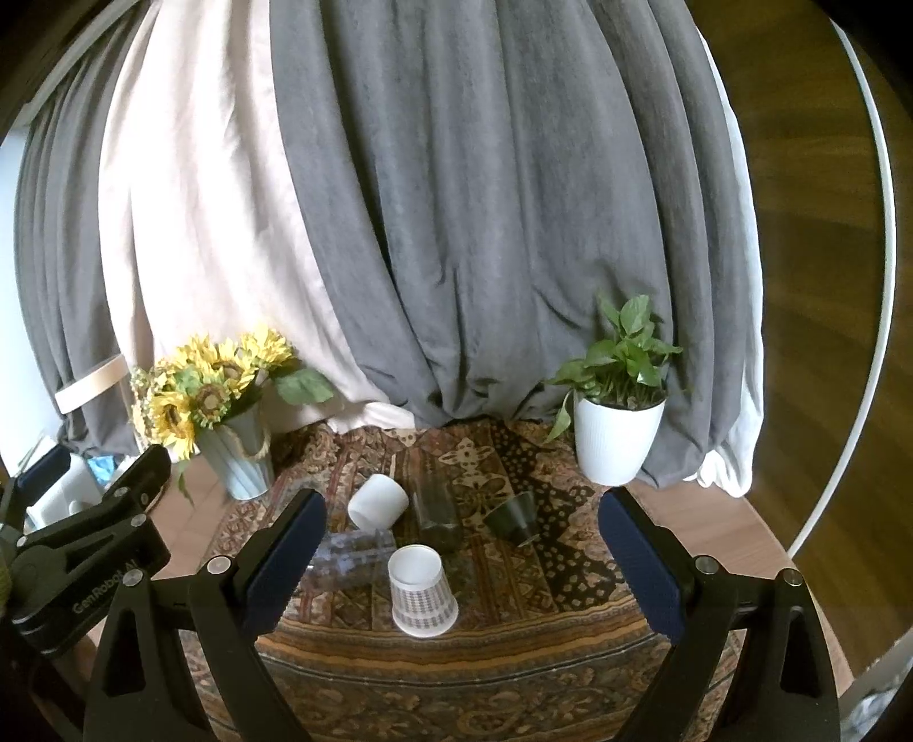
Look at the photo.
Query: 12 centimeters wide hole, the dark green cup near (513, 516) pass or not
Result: yes
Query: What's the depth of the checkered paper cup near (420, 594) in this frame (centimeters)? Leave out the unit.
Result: 29
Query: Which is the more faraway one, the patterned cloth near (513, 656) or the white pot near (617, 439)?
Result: white pot
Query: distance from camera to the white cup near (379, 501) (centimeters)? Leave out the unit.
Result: 44
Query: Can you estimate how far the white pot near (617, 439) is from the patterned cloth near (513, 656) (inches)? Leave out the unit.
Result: 12
